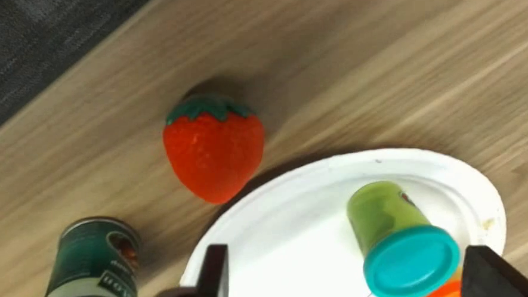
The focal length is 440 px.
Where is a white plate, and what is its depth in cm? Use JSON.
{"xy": [292, 244], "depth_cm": 27.6}
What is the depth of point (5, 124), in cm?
20.3
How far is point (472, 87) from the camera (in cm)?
23.9
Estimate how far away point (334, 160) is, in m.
0.22
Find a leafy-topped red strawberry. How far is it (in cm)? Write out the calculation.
Location: (213, 155)
Endpoints: (174, 107), (250, 178)
Size in the image = sqrt((250 - 174)^2 + (178 - 107)^2) = 104 px
Real size: about 4.6 cm
Depth = focal length * real size / size in the image = 440 * 4.6 / 104 = 19.5 cm
